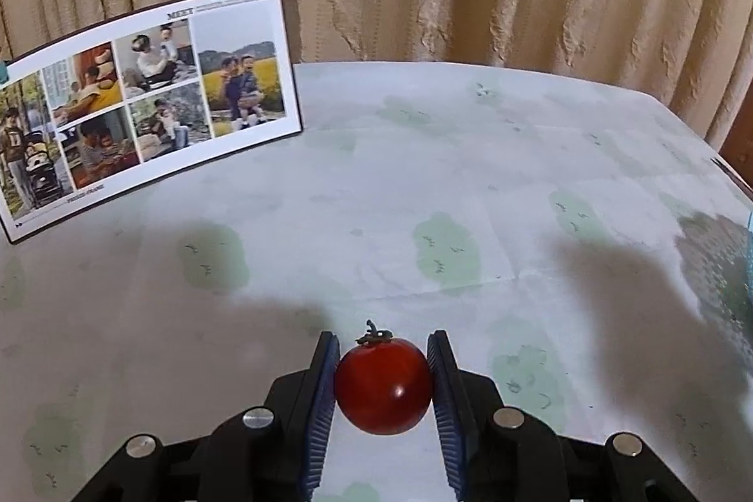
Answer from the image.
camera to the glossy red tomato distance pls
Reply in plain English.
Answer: It's 4.0 in away.
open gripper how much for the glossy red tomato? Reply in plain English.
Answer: Roughly 1.1 in.
